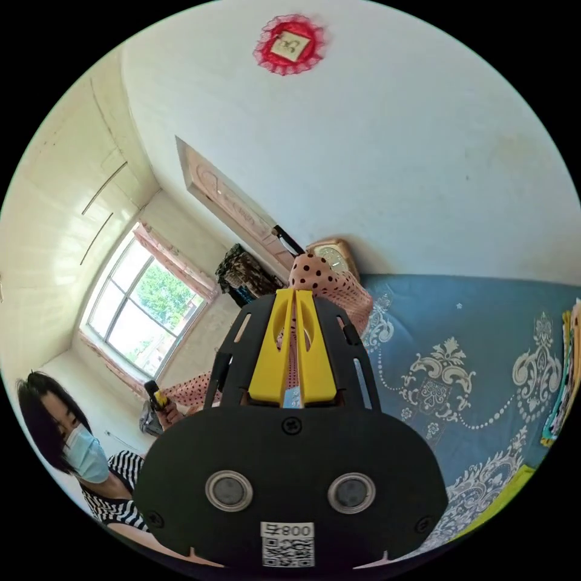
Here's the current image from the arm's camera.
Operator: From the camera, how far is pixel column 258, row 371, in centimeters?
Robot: It's roughly 6.7 centimeters from the lens.
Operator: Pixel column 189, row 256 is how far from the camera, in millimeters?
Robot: The camera is 2551 millimeters from pixel column 189, row 256.
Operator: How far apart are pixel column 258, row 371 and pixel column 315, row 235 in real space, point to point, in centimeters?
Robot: About 103.7 centimeters apart.
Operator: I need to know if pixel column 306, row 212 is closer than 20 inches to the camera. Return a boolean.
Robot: false
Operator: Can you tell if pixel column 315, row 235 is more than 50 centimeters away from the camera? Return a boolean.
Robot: true
